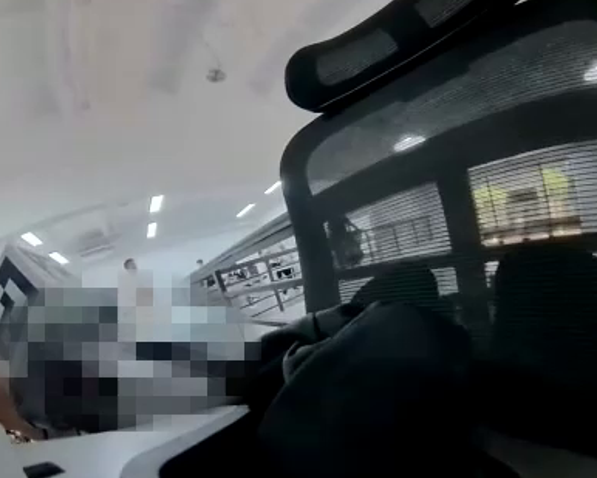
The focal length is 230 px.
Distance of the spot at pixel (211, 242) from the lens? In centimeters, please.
around 702.5 centimeters

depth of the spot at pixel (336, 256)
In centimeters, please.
around 32.5 centimeters

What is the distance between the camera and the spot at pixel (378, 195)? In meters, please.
around 0.291 meters

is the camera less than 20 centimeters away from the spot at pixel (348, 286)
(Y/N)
N

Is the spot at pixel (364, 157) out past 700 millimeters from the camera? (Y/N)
N

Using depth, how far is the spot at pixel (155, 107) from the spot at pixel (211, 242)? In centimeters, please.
around 460.7 centimeters

